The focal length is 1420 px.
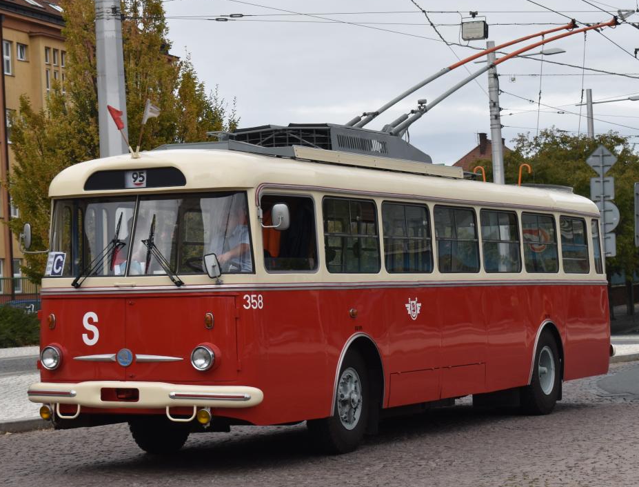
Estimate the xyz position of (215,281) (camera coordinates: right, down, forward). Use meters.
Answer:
(-0.82, 0.30, 11.20)

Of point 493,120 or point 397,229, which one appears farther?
point 493,120

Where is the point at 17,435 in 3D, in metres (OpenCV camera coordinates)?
(-3.19, 2.03, 15.09)

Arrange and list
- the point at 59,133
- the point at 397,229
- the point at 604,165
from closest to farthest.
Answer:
1. the point at 397,229
2. the point at 604,165
3. the point at 59,133

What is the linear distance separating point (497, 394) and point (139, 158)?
6.39 meters

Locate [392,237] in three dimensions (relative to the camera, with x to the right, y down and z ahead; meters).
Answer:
(0.69, -0.06, 13.48)

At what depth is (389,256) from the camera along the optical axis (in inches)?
528

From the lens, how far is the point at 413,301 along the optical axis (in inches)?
540

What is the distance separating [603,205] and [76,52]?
44.3ft

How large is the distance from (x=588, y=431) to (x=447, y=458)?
269 centimetres

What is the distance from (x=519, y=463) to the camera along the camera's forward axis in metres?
11.5

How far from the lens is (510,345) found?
52.0 feet

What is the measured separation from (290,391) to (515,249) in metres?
5.53

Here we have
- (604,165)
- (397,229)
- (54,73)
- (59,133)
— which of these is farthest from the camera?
(54,73)

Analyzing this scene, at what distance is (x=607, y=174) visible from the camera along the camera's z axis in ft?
167

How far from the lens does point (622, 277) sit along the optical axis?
60162mm

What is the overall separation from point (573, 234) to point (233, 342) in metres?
8.11

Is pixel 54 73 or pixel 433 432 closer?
pixel 433 432

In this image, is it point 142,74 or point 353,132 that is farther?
point 142,74

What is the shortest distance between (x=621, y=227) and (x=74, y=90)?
916 inches

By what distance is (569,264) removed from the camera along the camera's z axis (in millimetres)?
17837

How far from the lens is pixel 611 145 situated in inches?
2099

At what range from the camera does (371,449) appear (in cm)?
1288
